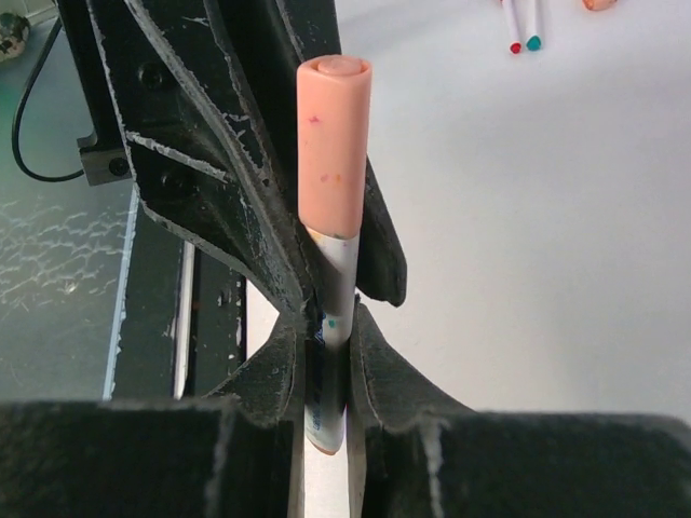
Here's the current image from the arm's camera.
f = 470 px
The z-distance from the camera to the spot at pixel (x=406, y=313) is 35.3 centimetres.
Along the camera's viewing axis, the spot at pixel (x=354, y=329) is 11.7 centimetres out.
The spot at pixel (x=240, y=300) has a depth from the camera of 39.7 centimetres.
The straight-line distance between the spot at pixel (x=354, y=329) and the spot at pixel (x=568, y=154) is 32.8 centimetres.
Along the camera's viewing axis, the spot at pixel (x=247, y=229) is 10.8 centimetres out.
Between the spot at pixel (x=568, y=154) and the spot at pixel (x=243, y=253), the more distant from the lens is the spot at pixel (x=568, y=154).
